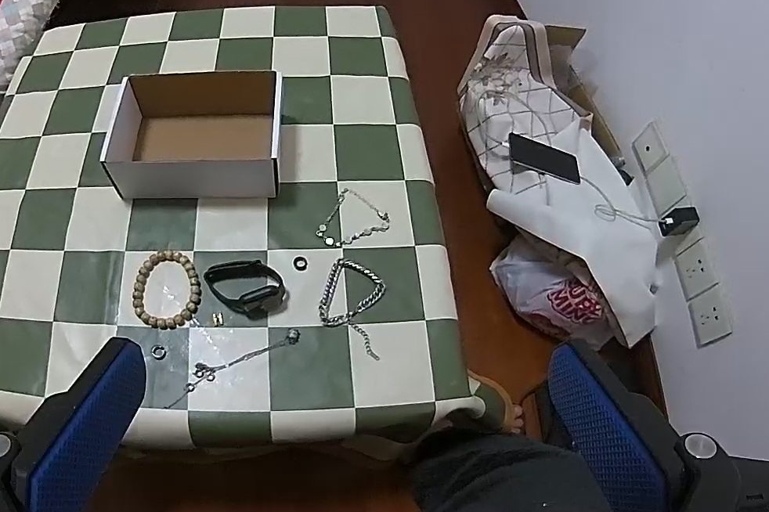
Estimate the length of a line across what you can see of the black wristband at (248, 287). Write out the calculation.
Physical size ≈ 6.5 cm
Opposite edges: (223, 262), (271, 310)
Size in pixels = √((271 - 223)² + (310 - 262)²) = 68 px
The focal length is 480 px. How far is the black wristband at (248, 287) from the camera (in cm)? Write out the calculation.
Depth = focal length × physical size / size in pixels = 480 × 6.5 / 68 = 45.9 cm
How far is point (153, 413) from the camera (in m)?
0.388
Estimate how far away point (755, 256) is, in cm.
57.3
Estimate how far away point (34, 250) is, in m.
0.451
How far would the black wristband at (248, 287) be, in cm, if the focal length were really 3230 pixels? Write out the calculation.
Depth = focal length × physical size / size in pixels = 3230 × 6.5 / 68 = 308.8 cm
